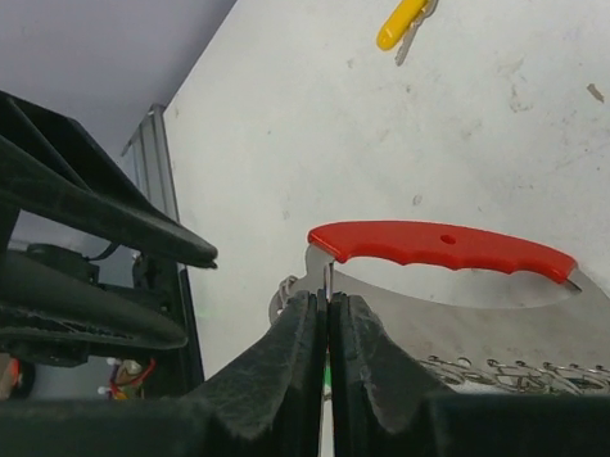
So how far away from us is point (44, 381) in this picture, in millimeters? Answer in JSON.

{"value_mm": 740}

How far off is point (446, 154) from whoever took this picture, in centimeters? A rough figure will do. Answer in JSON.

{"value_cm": 31}

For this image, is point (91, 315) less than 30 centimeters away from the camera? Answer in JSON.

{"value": true}

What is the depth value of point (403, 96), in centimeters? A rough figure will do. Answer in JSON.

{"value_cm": 35}

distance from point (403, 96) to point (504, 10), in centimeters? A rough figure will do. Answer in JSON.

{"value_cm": 8}

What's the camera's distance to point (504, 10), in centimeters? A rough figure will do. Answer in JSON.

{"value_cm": 31}

